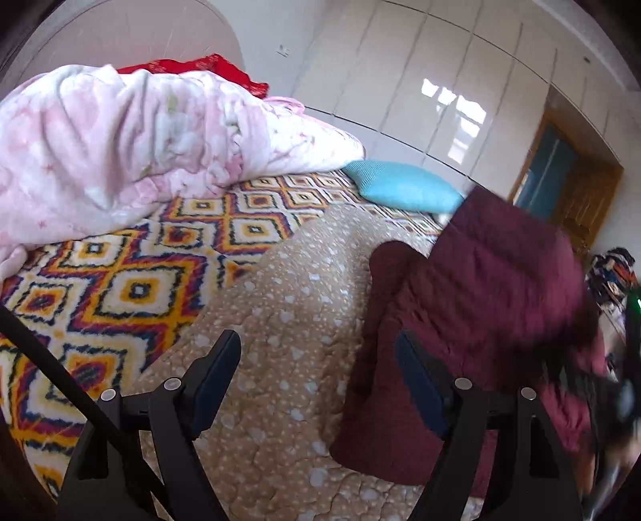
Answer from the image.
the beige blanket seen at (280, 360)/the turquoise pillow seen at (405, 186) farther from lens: turquoise pillow
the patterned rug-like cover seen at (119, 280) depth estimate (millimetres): 228
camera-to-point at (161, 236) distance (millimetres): 314
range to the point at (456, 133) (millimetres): 1588
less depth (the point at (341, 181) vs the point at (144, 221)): point at (144, 221)
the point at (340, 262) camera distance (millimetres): 411
